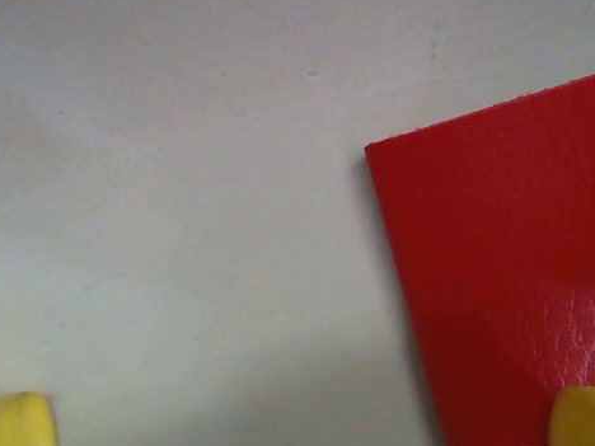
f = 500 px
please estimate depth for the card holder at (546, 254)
About 9.5 centimeters

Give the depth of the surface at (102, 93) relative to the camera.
About 8.9 centimeters

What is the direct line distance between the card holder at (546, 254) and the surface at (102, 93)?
About 8.7 centimeters

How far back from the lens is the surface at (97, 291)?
About 9.1 centimeters

